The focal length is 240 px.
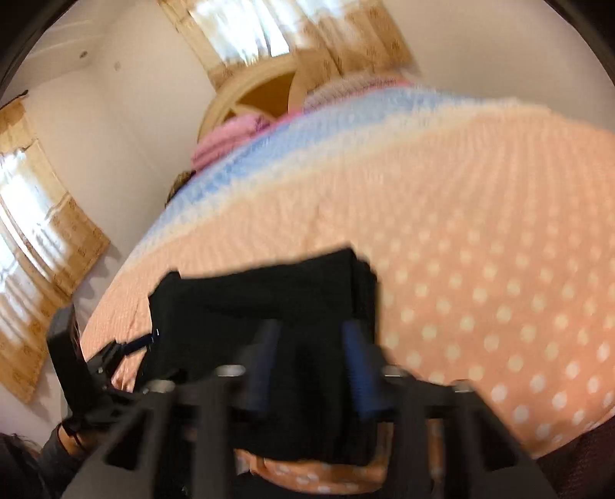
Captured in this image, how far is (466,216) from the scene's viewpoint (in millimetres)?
151

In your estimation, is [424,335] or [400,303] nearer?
[424,335]

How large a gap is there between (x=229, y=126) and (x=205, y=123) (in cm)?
48.9

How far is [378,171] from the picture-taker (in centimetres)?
30.2

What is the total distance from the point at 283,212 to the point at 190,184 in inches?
47.27

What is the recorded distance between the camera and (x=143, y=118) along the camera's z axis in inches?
60.24

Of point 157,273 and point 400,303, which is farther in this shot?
point 157,273

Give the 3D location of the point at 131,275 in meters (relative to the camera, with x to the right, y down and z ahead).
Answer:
(-0.592, 0.039, 0.624)

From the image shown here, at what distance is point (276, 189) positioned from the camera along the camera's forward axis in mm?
449

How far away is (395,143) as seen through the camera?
364mm

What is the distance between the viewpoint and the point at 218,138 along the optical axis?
4.438 ft

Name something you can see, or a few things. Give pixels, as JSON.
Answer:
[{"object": "pants", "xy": [269, 292]}]

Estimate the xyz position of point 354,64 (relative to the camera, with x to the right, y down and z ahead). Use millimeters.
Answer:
(312, -1398, 1196)

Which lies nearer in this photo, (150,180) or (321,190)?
(321,190)

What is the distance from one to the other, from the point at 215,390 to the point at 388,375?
59mm

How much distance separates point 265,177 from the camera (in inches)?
21.74

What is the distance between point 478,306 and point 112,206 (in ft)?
7.392

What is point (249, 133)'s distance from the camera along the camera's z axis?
1.337 meters
